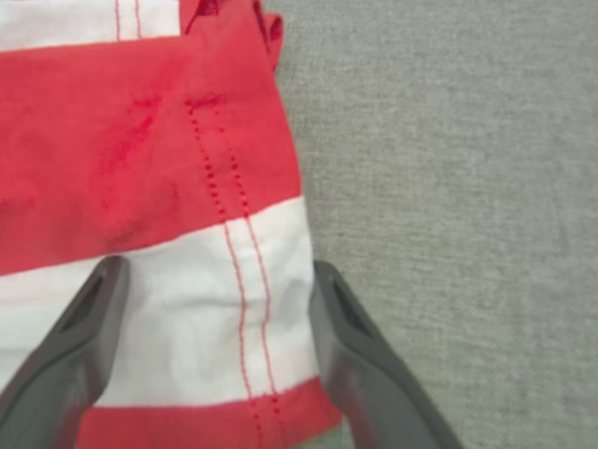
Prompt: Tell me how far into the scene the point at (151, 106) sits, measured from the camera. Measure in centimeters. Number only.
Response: 10.7

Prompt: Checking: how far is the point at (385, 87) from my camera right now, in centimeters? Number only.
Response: 15.3

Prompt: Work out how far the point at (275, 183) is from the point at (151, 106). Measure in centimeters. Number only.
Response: 3.7

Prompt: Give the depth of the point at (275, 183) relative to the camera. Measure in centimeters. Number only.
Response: 10.0

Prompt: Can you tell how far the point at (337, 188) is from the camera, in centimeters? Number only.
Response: 13.3

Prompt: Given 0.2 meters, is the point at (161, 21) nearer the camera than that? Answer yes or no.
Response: yes

